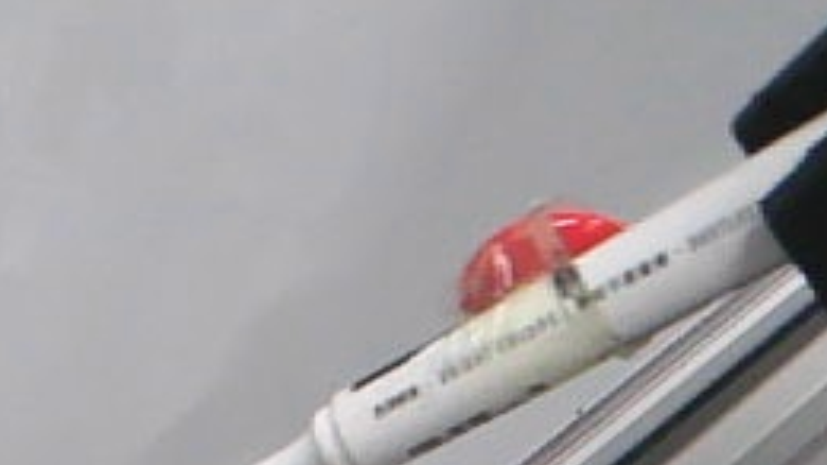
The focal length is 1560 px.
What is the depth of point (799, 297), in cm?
39.8
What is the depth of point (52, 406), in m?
0.262
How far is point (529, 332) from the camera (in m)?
0.219
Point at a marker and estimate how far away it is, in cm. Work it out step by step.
Position in the image: (612, 294)
Opposite edges: (543, 275), (592, 364)
Span in the image = sqrt((592 - 543)**2 + (364 - 275)**2) = 102 px
Actual span ~ 1.4 cm
Distance = focal length * actual span / span in the image = 1560 * 1.4 / 102 = 21.4 cm
